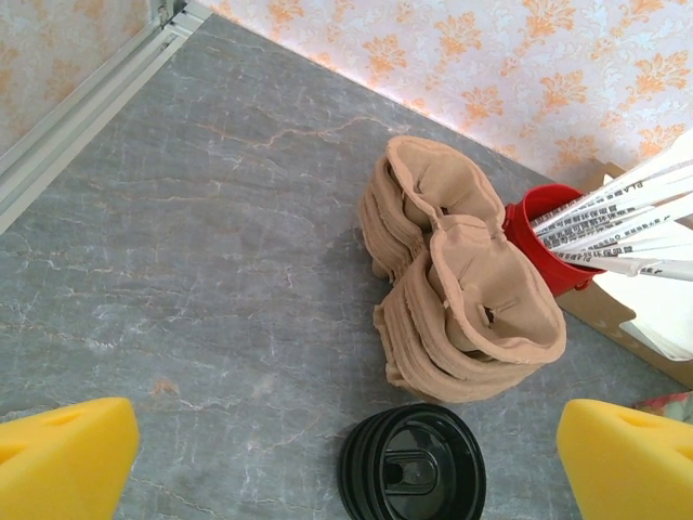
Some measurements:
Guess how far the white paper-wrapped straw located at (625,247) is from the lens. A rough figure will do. around 359 millimeters
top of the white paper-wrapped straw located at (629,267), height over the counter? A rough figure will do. around 146 millimeters
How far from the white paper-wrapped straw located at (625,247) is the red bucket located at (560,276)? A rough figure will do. around 60 millimeters
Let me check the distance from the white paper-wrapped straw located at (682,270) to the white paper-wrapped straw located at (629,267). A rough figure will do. around 37 millimeters
